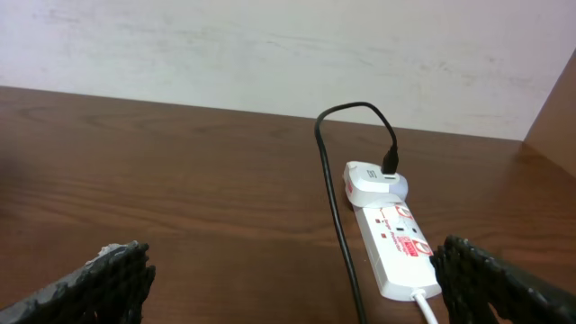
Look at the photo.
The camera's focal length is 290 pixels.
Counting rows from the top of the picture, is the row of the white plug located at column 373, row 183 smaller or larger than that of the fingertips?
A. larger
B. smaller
B
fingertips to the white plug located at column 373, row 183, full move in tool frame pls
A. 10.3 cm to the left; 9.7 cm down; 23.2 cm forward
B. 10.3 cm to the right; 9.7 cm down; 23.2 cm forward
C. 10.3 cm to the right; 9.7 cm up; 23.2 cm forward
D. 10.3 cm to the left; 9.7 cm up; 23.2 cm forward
B
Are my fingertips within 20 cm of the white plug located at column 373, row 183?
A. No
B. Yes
A
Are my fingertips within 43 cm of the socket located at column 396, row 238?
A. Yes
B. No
A
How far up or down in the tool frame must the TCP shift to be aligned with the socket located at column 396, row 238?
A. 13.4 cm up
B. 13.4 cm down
B
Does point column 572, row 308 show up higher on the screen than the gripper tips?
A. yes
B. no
B
